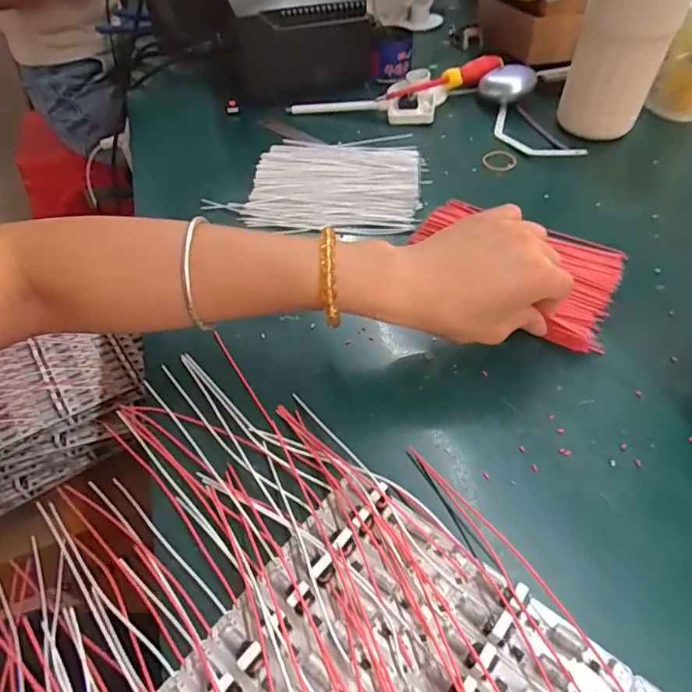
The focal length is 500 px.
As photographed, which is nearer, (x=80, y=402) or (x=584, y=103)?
(x=584, y=103)

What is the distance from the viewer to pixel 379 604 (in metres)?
0.223

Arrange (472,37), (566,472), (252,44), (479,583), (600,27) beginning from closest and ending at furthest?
(479,583) → (566,472) → (600,27) → (252,44) → (472,37)

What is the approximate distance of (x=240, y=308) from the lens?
28.0cm

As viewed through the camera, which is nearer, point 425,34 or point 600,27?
point 600,27

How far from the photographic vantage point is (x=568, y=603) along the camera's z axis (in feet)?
0.762

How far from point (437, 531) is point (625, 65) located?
0.413 meters

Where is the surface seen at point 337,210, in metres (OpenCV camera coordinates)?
(-0.008, -0.114, 0.421)

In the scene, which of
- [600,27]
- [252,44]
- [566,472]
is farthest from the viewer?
[252,44]

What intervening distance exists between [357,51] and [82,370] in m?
0.446

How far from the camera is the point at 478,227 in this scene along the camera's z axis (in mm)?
285

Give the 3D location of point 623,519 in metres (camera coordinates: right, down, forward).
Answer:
(0.140, 0.087, 0.253)

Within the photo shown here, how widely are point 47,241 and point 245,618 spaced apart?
21.6 cm

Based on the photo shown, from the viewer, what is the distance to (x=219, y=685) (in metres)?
0.200

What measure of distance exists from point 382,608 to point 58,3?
101.2 cm

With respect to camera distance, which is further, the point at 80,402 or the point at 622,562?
the point at 80,402

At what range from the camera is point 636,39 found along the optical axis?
0.402 metres

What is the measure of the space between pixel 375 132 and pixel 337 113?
0.058 m

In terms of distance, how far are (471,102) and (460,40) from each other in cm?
10.7

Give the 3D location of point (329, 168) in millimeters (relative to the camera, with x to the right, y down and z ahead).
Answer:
(-15, -155, 438)

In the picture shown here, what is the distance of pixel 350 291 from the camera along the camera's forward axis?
0.872 ft

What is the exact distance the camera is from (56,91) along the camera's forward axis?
93.6 centimetres

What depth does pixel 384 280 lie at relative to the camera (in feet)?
0.874
